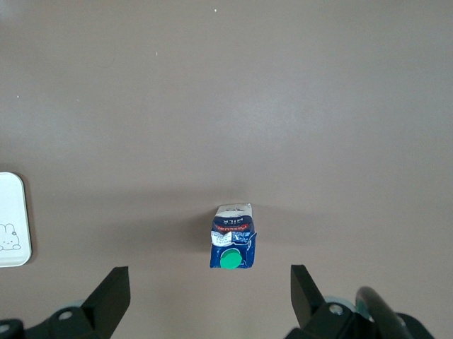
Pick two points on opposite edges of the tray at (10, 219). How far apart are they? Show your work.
Real span ≈ 21.7 cm
Edge pixels: (16, 174), (16, 266)
Span in pixels = 266 - 174 = 92 px
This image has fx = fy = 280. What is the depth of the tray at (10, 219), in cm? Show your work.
Distance = focal length * real span / span in pixels = 280 * 21.7 / 92 = 66.0 cm
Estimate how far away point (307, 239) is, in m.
0.627
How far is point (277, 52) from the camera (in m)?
0.589
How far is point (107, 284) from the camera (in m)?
0.133
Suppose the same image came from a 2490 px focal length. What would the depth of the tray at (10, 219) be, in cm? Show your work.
Distance = focal length * real span / span in pixels = 2490 * 21.7 / 92 = 587.3 cm
